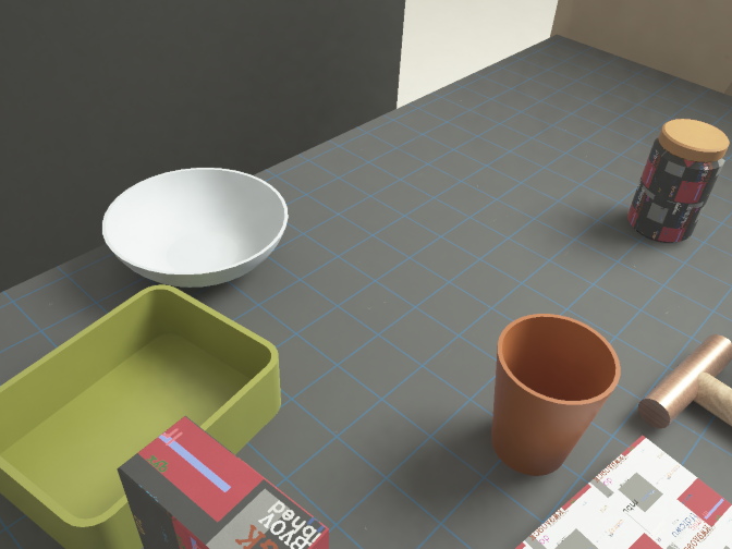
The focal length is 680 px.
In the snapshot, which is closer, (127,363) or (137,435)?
(137,435)

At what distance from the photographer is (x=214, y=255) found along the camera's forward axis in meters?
0.661

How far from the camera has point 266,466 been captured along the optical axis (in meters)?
0.491

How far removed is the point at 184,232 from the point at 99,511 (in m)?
0.303

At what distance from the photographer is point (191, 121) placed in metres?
1.128

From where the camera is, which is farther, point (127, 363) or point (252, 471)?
point (127, 363)

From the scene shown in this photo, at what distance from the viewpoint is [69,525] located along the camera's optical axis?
1.303 ft

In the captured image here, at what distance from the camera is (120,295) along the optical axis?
0.618 metres

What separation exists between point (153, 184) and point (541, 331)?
410 mm

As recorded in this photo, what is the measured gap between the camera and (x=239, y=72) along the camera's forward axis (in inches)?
45.33

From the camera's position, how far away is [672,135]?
25.92 inches

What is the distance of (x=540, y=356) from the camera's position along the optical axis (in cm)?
50.1

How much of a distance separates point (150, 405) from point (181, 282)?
11.2 cm

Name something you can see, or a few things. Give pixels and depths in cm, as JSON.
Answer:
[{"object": "cup", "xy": [551, 371], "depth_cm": 50.6}, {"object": "jar", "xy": [678, 180], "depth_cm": 66.4}, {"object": "bowl", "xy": [195, 226], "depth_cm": 69.3}]

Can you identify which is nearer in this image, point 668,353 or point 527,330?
point 527,330

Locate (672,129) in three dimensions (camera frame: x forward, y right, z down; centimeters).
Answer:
(66.9, 30.6, -14.5)

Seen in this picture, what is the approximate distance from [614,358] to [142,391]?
1.157ft

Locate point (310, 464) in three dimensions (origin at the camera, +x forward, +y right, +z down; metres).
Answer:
(0.494, -0.040, 0.138)
